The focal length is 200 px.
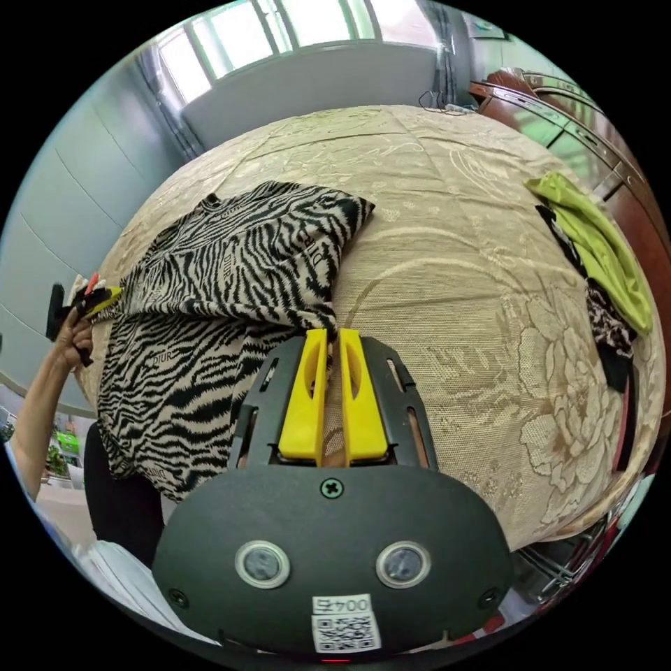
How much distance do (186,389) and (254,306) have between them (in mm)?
151

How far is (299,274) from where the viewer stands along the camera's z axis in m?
0.219

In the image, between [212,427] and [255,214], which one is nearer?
[212,427]

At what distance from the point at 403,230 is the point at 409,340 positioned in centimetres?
17.0

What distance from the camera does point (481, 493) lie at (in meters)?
0.125

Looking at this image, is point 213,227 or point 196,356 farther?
point 213,227

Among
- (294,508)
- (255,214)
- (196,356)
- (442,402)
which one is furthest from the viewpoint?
(255,214)

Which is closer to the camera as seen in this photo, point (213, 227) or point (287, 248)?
point (287, 248)

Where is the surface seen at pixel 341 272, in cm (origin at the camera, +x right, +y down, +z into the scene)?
(0.4, -8.9, 23.7)

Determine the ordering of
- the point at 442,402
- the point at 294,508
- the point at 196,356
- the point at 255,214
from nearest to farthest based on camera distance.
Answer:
the point at 294,508, the point at 442,402, the point at 196,356, the point at 255,214

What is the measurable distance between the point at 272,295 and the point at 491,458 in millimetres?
299

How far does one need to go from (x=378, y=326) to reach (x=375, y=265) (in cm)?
8.3

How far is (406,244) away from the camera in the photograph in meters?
0.237

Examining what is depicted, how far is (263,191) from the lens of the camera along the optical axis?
34.7 cm

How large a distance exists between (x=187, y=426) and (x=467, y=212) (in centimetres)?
53.7

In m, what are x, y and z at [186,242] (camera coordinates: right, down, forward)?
(-0.360, -0.238, 0.346)

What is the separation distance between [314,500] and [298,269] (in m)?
0.227

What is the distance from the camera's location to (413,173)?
0.998 feet

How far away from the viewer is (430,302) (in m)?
0.205

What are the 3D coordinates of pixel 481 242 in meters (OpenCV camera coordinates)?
(0.214, -0.151, 0.223)

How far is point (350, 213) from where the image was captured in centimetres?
23.3

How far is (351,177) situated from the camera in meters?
0.321

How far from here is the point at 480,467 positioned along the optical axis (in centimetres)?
13.5
